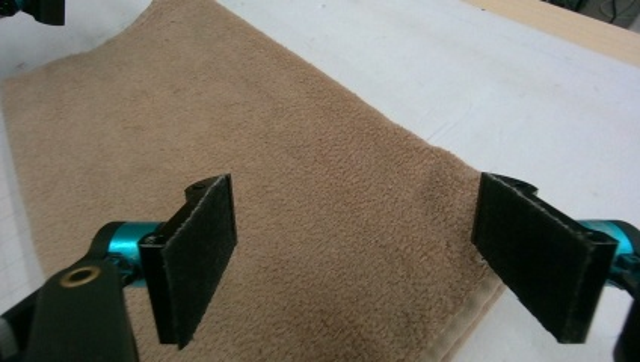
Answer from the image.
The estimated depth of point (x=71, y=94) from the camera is 240mm.
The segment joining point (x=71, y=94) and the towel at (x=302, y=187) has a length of 199mm.
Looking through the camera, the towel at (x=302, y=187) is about 169mm away.
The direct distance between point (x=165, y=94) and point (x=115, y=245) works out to 184mm.
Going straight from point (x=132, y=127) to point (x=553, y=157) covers 266mm.
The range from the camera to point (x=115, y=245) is 72mm.
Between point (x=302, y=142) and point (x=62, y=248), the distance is 135mm.
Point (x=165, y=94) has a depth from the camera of 228mm.
